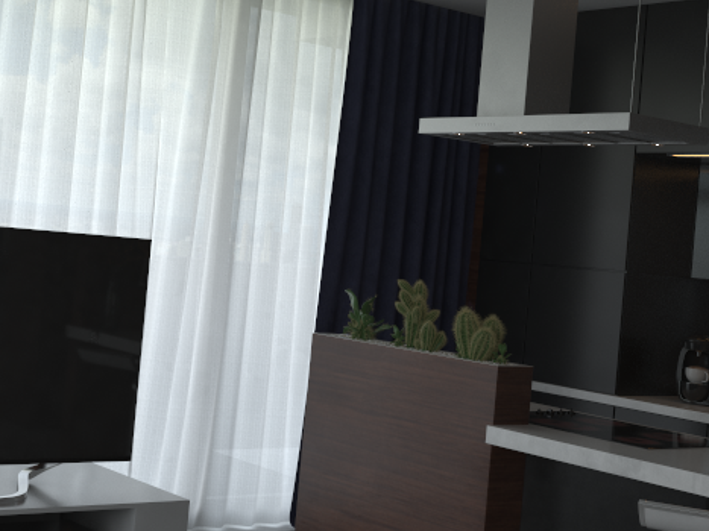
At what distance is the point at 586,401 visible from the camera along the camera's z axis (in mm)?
6298

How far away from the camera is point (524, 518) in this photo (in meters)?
4.75

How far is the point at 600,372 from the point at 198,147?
6.92 feet

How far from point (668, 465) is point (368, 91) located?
2869mm

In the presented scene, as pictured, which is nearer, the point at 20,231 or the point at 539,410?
the point at 20,231

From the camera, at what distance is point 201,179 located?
5.83 m

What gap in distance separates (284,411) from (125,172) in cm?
140

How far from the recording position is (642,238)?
6.23 metres

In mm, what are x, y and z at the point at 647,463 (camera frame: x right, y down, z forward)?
(876, 591, 4112)

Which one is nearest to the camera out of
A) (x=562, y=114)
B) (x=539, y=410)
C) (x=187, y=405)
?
(x=562, y=114)

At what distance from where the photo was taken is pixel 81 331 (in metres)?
4.09

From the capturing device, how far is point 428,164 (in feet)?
21.8

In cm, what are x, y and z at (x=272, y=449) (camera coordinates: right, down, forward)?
(-38, 85, 627)

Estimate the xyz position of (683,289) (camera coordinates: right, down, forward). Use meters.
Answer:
(1.55, 0.11, 6.45)

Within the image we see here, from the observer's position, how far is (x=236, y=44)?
19.7ft

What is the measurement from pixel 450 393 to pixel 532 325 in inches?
72.7

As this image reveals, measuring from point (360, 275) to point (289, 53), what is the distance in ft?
3.65

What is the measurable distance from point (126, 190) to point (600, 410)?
2.38 m

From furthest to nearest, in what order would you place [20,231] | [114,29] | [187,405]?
1. [187,405]
2. [114,29]
3. [20,231]

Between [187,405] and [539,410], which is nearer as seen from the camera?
[539,410]

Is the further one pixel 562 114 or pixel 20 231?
pixel 562 114

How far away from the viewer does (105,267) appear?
4127 mm

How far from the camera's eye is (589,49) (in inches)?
252
